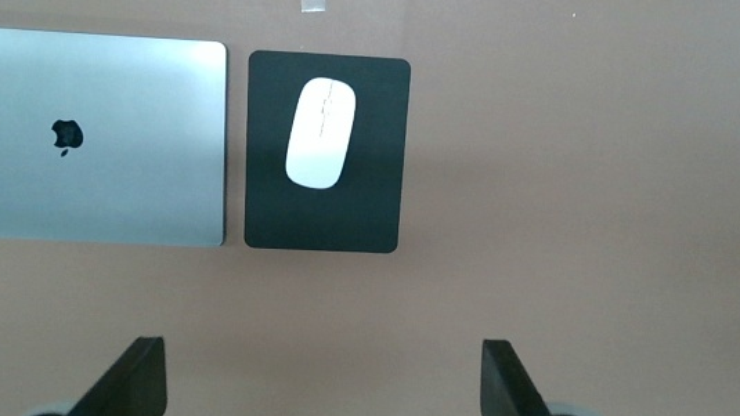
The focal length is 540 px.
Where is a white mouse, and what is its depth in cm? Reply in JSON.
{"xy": [324, 109], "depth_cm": 52.8}
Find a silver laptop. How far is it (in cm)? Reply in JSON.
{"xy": [54, 136], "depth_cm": 53.1}
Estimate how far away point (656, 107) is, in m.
0.57
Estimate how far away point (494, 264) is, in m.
0.59
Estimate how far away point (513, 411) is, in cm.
11.5
